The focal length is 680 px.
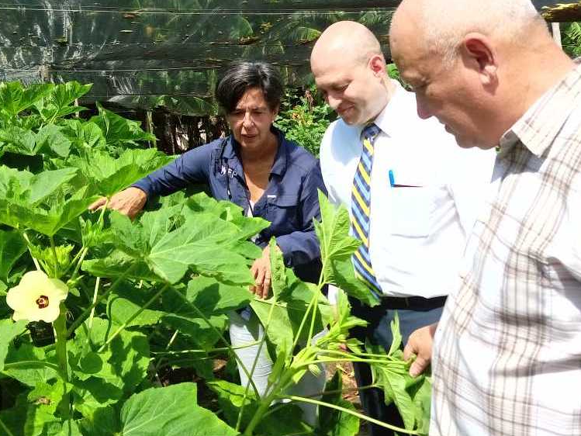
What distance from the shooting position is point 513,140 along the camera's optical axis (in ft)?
3.94

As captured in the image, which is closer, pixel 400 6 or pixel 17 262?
pixel 400 6

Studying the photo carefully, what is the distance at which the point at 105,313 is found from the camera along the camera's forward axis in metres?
1.58

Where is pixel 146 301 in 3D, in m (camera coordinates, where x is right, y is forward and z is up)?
(-0.32, 1.52, -0.19)

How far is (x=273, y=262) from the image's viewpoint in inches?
62.1

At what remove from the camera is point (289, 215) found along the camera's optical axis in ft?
8.80

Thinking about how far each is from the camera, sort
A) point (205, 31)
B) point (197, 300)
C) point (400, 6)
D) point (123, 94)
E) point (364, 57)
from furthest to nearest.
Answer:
point (123, 94), point (205, 31), point (364, 57), point (197, 300), point (400, 6)

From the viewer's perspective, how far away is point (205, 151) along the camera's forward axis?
2.81m

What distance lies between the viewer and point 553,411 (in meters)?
1.14

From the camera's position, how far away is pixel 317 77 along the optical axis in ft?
7.88

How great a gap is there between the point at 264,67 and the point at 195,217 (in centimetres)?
150

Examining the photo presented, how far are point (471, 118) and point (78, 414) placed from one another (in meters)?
0.97

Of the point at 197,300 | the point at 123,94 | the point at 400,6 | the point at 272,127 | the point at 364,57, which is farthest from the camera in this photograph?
the point at 123,94

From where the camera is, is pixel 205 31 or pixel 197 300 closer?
pixel 197 300

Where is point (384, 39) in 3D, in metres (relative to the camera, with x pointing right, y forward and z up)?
(0.96, 6.87, 1.82)

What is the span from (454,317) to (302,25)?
16.5ft

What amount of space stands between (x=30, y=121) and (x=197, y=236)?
1.99 m

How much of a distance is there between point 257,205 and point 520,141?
1.59 meters

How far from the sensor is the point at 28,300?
1.20 metres

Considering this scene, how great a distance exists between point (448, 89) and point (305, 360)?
2.11ft

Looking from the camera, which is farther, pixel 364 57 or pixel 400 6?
pixel 364 57

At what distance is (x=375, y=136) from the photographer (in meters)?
2.42

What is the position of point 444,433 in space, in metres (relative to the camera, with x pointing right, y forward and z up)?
(0.32, 1.40, -0.44)
